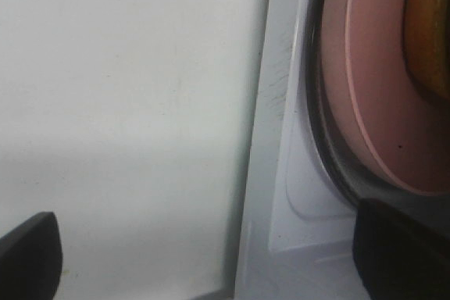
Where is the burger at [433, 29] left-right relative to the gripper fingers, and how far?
Looks like 14.8 cm to the right.
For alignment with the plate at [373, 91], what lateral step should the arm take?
For the plate at [373, 91]: 11.9 cm to the right.
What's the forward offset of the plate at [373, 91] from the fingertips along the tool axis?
That'd be 15.4 cm.
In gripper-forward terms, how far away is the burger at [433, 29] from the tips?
About 15.0 cm along the axis.
